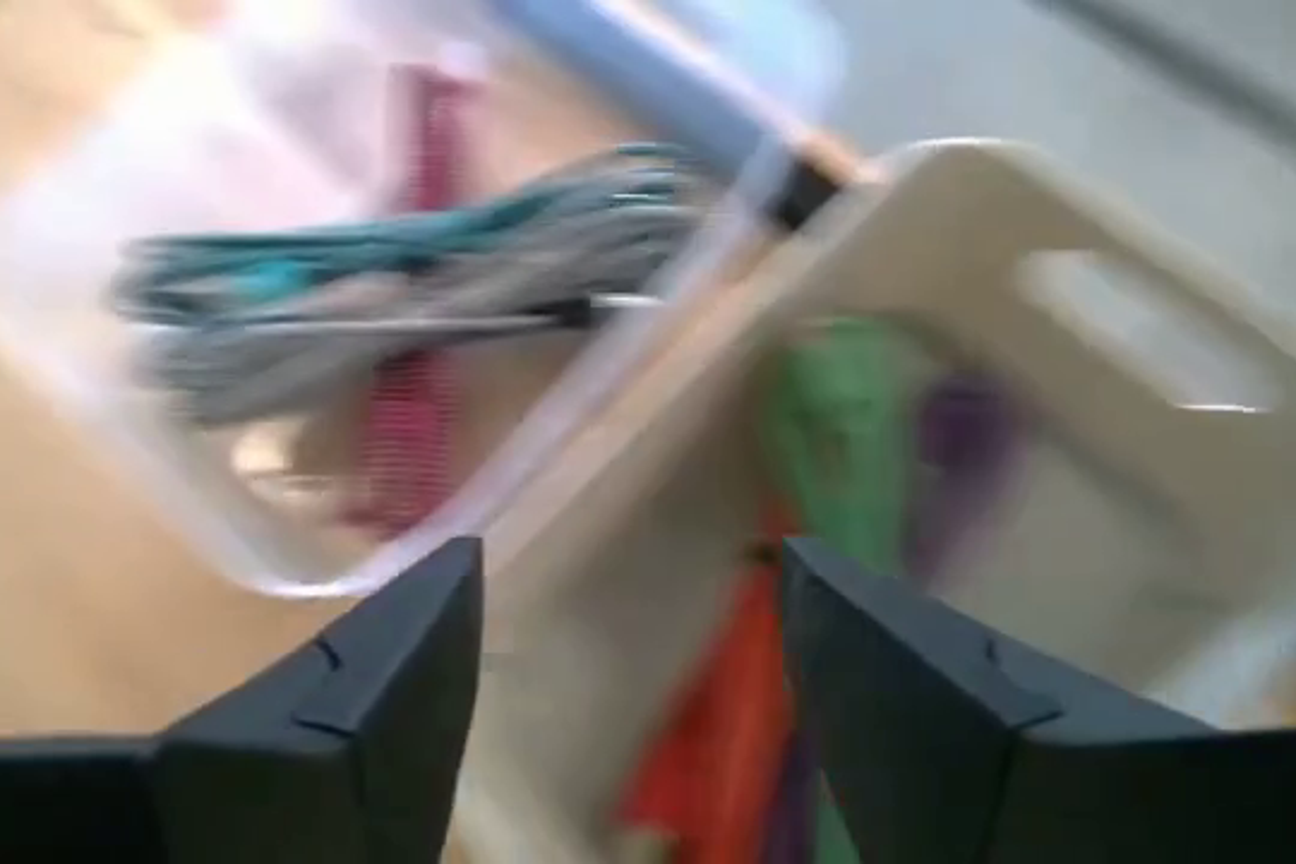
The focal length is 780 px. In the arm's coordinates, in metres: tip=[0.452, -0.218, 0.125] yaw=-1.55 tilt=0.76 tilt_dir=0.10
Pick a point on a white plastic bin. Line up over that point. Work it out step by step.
White plastic bin: pixel (1141, 562)
Spot straight below the gripper: (634, 664)
Gap right in the image ≈ 0.146 m
Gap up in the image ≈ 0.027 m
Image right, in the arm's axes = (cos(yaw), sin(yaw)) = (cos(-1.55), sin(-1.55)) = (0.021, -1.000)
Image up, in the arm's axes = (-sin(yaw), cos(yaw)) = (1.000, 0.021)
Move = gap right · image right + gap up · image up = 0.146 · (0.021, -1.000) + 0.027 · (1.000, 0.021) = (0.030, -0.145) m
New position = tip + move = (0.452, -0.218) + (0.030, -0.145) = (0.482, -0.363) m
Length of the move = √(0.030² + (-0.145)²) = 0.148 m
Lined up before moving (within 0.02 m)? 0.148 ≥ 0.02, so no
